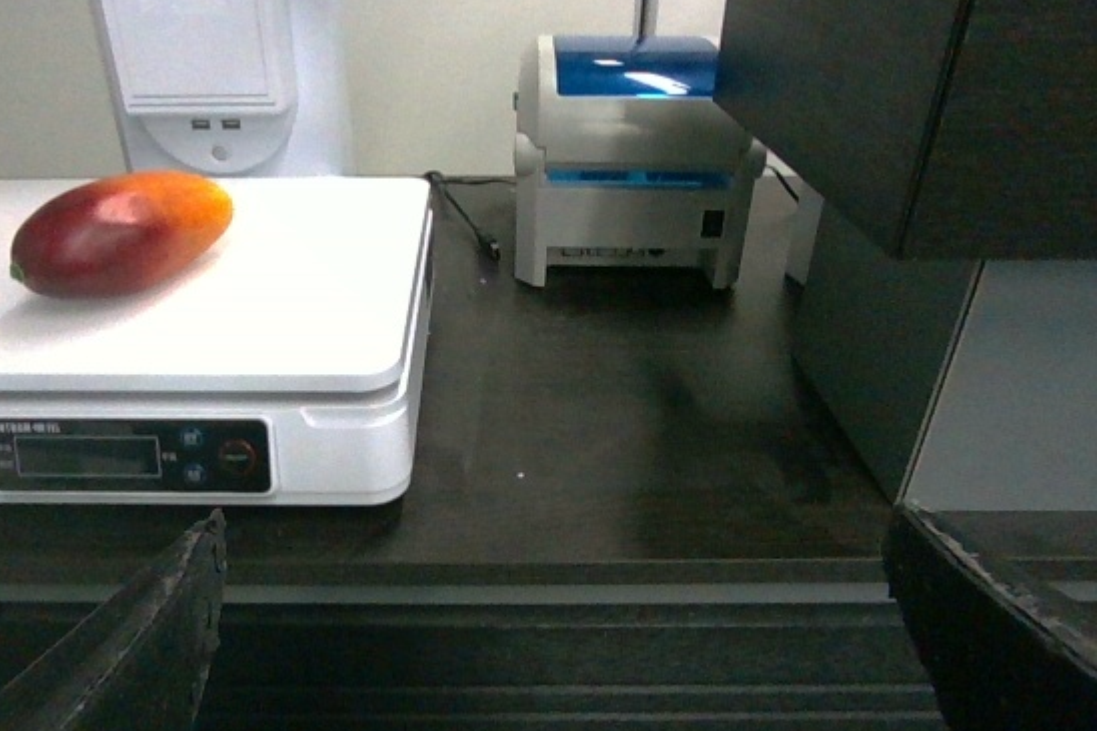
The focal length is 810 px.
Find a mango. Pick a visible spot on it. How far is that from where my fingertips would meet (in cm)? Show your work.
Where the fingertips would meet: at (543, 540), depth ~ 10.1 cm
Mango: at (121, 233), depth ~ 39.8 cm
Ahead = object depth - fingertip depth = 39.8 - 10.1 = 29.7 cm
Right of the fingertips ~ -18.2 cm
Down from the fingertips ~ -8.5 cm
Distance = sqrt(ahead**2 + right**2 + down**2) = sqrt(29.7**2 + (-18.2)**2 + (-8.5)**2) = 35.9 cm
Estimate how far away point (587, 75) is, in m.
0.59
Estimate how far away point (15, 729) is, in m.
0.07
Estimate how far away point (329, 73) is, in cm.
65.3
